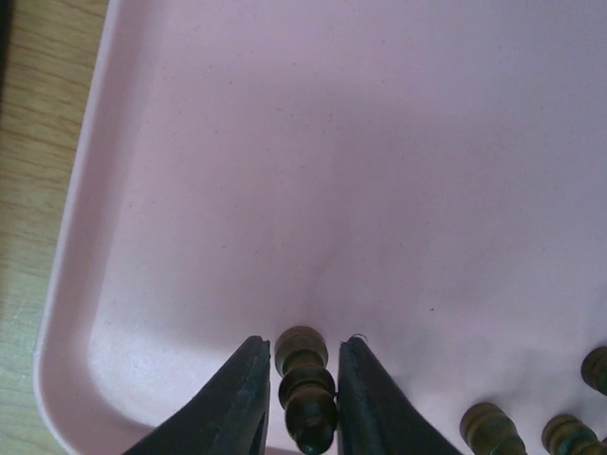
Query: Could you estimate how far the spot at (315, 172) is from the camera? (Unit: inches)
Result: 4.4 inches
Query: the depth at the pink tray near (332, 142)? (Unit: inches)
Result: 4.4 inches
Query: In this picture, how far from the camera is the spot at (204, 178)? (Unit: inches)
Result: 4.3 inches
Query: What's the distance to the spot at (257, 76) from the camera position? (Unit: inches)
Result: 4.2 inches
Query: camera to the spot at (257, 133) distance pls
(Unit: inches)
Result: 4.3 inches
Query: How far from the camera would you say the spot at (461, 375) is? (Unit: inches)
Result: 5.1 inches
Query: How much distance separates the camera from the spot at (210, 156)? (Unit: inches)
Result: 4.3 inches
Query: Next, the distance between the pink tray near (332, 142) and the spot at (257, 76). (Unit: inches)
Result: 1.1 inches
